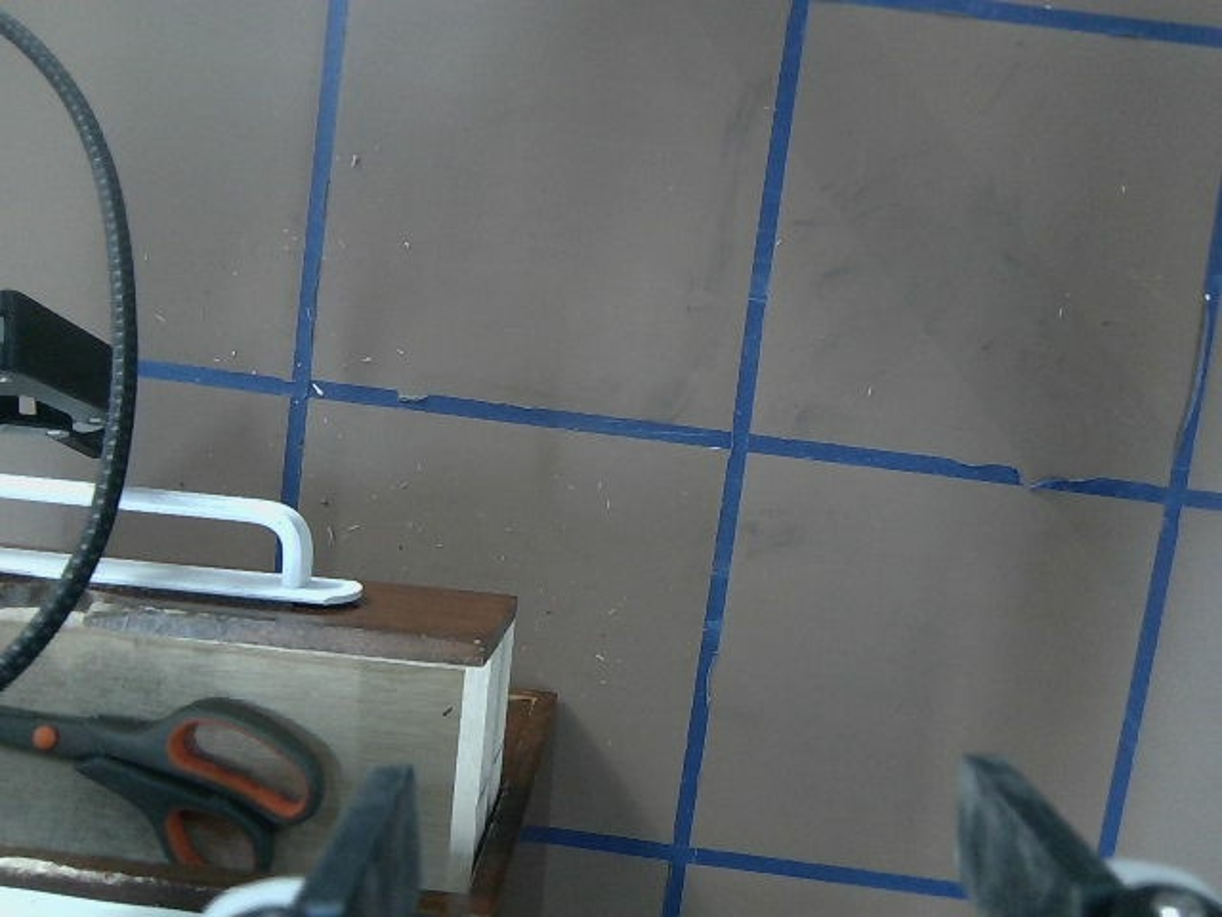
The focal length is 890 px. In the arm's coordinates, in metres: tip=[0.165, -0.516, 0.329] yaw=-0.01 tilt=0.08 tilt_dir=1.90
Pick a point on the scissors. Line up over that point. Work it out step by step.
Scissors: at (167, 765)
Going straight down, the gripper lands at: (659, 549)
Error right in the image: about -0.179 m
Error up in the image: about -0.052 m
Image right, in the arm's axes = (cos(yaw), sin(yaw)) = (cos(-0.01), sin(-0.01)) = (1.000, -0.010)
Image up, in the arm's axes = (-sin(yaw), cos(yaw)) = (0.010, 1.000)
Move = error right * image right + error up * image up = -0.179 * (1.000, -0.010) + (-0.052) * (0.010, 1.000) = (-0.180, -0.050) m
New position = tip + move = (0.165, -0.516) + (-0.180, -0.050) = (-0.015, -0.566) m
Length of the move = sqrt((-0.180)^2 + (-0.050)^2) = 0.187 m
Lined up to begin with (within 0.02 m)? 0.187 >= 0.02, so no
